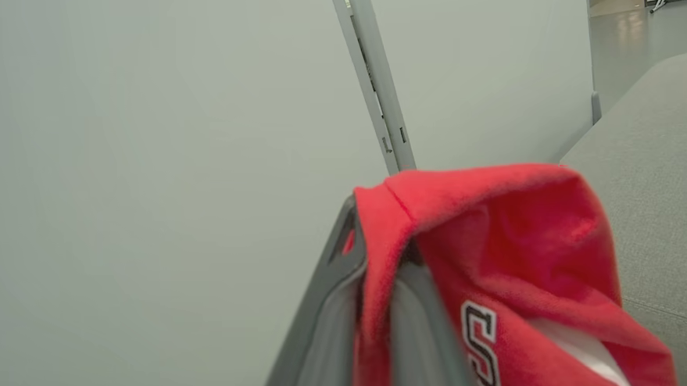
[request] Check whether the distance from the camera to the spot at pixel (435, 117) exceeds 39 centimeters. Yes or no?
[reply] yes
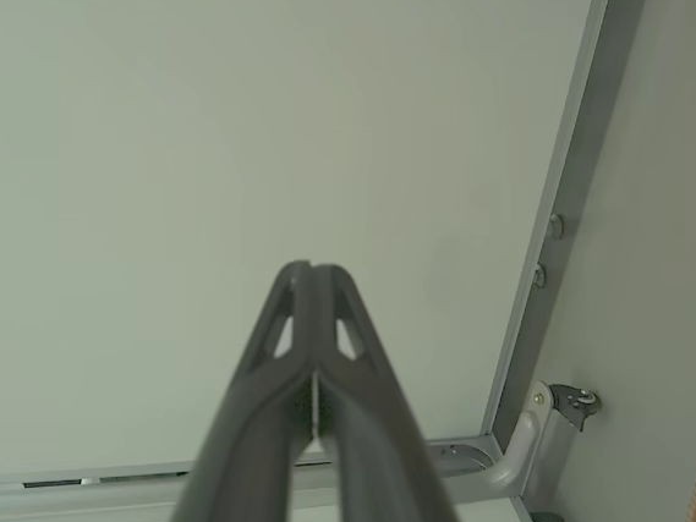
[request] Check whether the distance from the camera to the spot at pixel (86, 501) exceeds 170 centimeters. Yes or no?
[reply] no
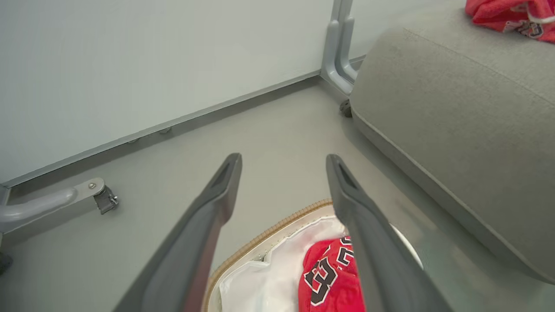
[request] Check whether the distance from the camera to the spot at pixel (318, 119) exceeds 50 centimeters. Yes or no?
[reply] yes
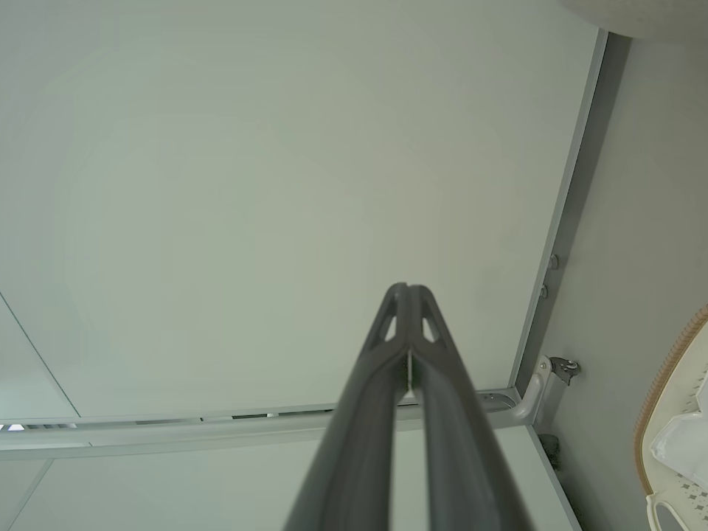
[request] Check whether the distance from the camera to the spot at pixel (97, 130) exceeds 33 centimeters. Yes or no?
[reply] yes
